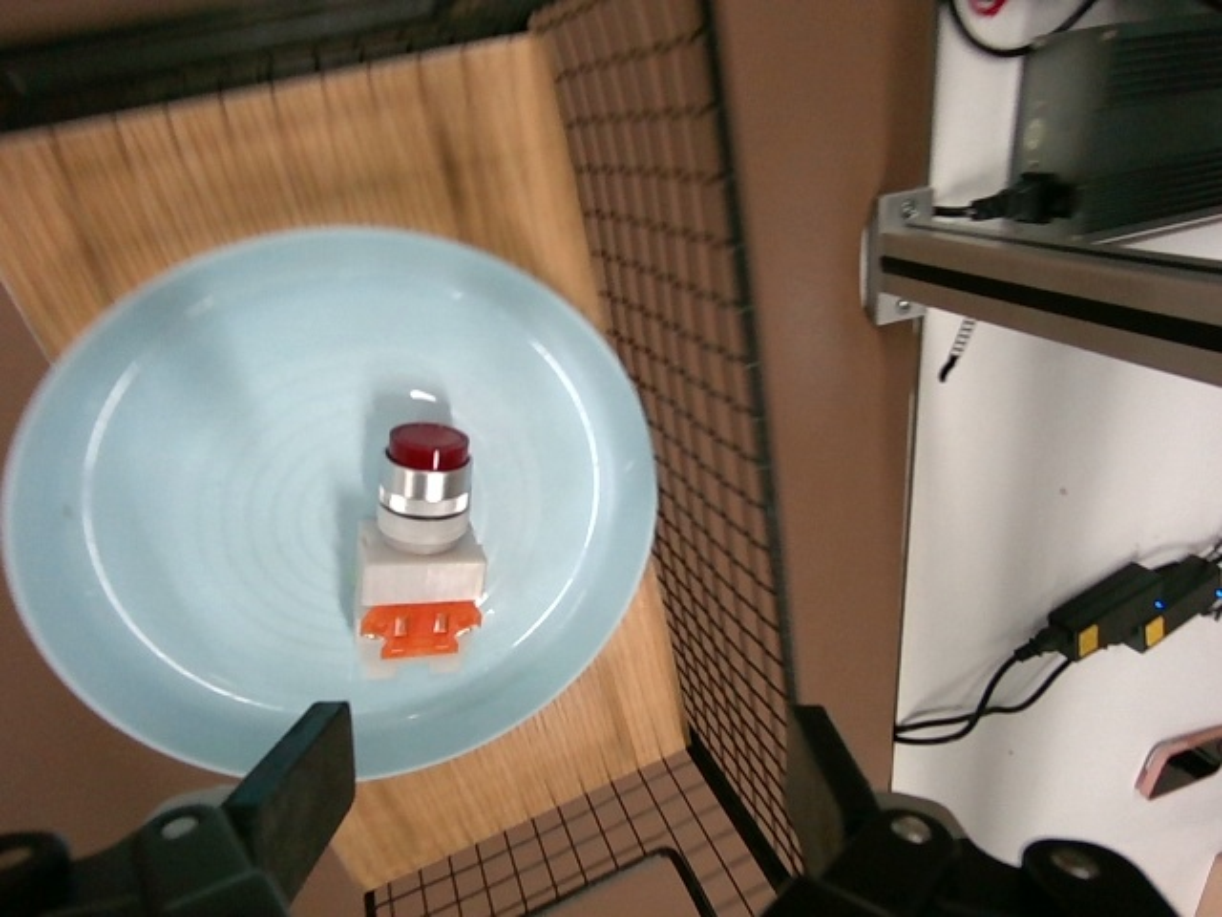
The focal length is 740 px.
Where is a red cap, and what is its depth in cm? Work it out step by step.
Location: (422, 447)
Edges: (388, 447), (468, 447)
Size in pixels = 468 - 388 = 80 px
True size ≈ 2.3 cm
Distance = focal length × true size / size in pixels = 740 × 2.3 / 80 = 21.3 cm
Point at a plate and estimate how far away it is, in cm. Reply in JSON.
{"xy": [197, 453], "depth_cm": 21.3}
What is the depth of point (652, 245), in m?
0.197
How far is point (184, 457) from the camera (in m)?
0.212
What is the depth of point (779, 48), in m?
0.387
